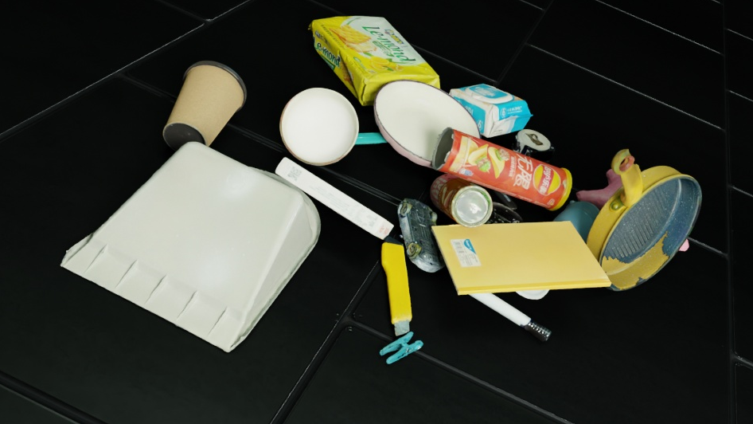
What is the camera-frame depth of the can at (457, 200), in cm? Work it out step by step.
Opposite edges: (430, 189), (491, 214)
Actual size across the view ~ 9.3 cm
Apparent size = sqrt((491 - 430)**2 + (214 - 189)**2) = 66 px
Focal length ~ 730 px
Depth = focal length * actual size / apparent size = 730 * 9.3 / 66 = 102.9 cm
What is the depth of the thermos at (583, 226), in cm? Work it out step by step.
Opposite edges: (584, 201), (534, 299)
Actual size across the view ~ 16.1 cm
Apparent size = sqrt((584 - 534)**2 + (299 - 201)**2) = 110 px
Depth = focal length * actual size / apparent size = 730 * 16.1 / 110 = 106.8 cm
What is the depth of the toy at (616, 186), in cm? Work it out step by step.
Opposite edges: (578, 190), (689, 246)
Actual size across the view ~ 20.2 cm
Apparent size = sqrt((689 - 578)**2 + (246 - 190)**2) = 124 px
Depth = focal length * actual size / apparent size = 730 * 20.2 / 124 = 118.9 cm
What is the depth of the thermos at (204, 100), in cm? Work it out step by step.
Opposite edges: (210, 61), (175, 150)
Actual size across the view ~ 13.6 cm
Apparent size = sqrt((210 - 175)**2 + (150 - 61)**2) = 96 px
Depth = focal length * actual size / apparent size = 730 * 13.6 / 96 = 103.4 cm
